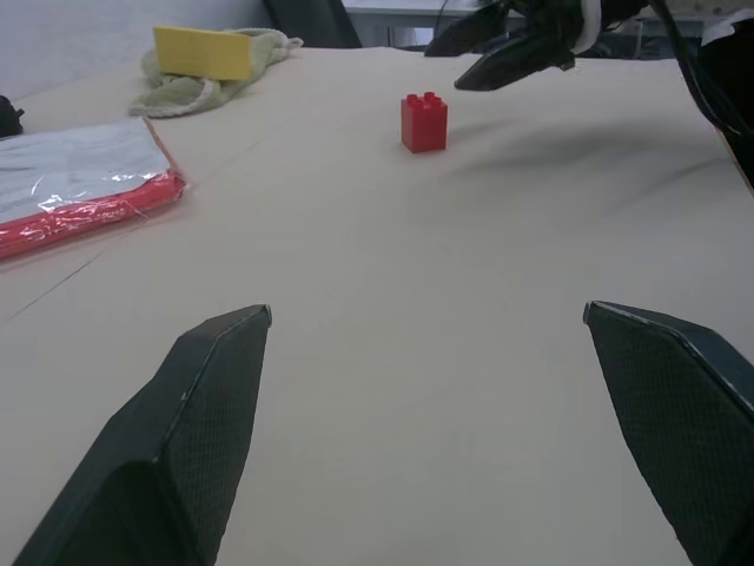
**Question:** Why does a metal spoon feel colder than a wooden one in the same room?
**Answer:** Metal conducts heat away from your hand faster than wood does, so it feels colder.

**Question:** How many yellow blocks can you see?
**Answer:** Just one

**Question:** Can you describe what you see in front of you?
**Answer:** A pale tabletop holds a red toy brick, a shiny red and silver-white package, and a yellow block on a greenish cloth, with another robot gripper reaching in at the top right.

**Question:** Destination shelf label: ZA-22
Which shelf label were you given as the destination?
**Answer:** The destination shelf label is ZA-22.

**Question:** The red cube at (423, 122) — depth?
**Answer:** 385 millimeters

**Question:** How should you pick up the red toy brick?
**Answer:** Close the gripper jaws gently on two opposite sides of the brick, then lift it straight up.

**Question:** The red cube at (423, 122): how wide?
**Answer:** 40 millimeters

